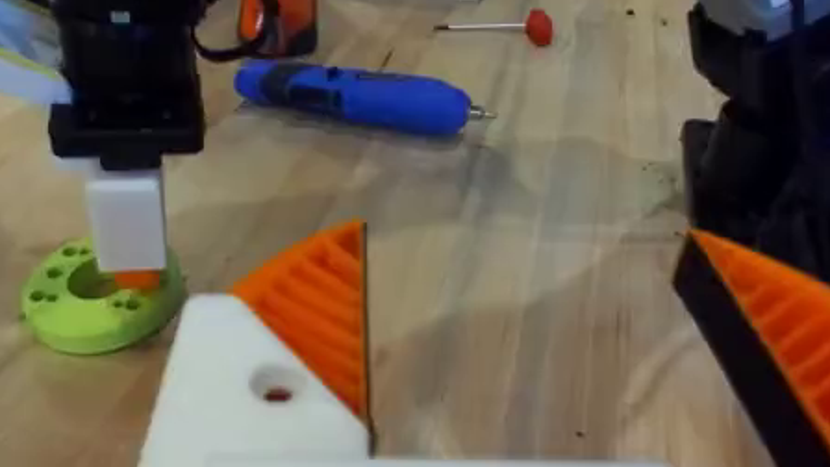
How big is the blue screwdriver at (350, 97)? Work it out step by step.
Physical size ≈ 22.4 cm
Opposite edges: (235, 85), (491, 113)
Size in the image = √((491 - 235)² + (113 - 85)²) = 258 px
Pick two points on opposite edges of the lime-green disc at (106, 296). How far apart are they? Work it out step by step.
Physical size ≈ 9.0 cm
Opposite edges: (21, 296), (184, 296)
Size in the image = 184 - 21 = 163 px
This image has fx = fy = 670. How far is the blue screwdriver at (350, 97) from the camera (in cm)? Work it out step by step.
Distance from the camera = focal length · physical size / size in the image = 670 · 22.4 / 258 = 58.2 cm
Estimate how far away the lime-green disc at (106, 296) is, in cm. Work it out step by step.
Distance from the camera = focal length · physical size / size in the image = 670 · 9.0 / 163 = 37.0 cm
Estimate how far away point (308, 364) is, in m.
0.146
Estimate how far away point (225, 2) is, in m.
0.818
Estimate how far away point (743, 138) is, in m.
0.433
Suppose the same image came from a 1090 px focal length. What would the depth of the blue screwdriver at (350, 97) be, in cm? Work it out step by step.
Distance from the camera = focal length · physical size / size in the image = 1090 · 22.4 / 258 = 94.6 cm
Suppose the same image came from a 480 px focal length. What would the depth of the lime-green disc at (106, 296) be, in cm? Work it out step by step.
Distance from the camera = focal length · physical size / size in the image = 480 · 9.0 / 163 = 26.5 cm
